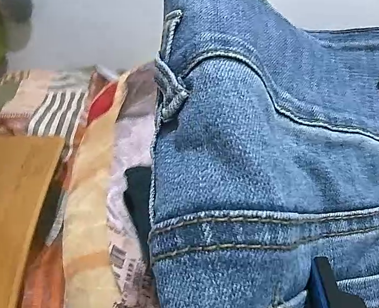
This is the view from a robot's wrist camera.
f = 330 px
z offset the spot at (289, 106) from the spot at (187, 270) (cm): 3.9
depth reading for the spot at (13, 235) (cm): 40.0
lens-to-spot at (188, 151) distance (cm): 10.1
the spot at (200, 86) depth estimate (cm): 10.7
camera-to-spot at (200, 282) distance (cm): 8.2
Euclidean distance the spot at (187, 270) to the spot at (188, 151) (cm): 3.5
